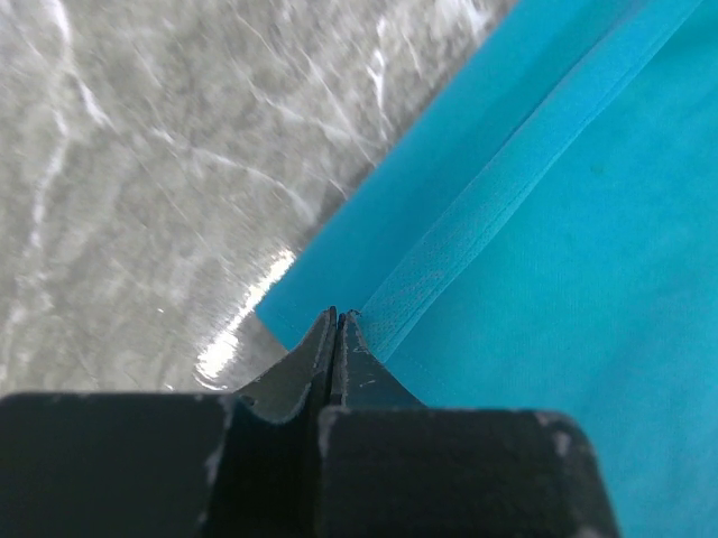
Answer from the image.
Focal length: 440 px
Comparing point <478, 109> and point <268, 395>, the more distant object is point <478, 109>.
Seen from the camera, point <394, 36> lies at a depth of 20.6 centimetres.
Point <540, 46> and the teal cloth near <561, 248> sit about 9.4 centimetres from each other.
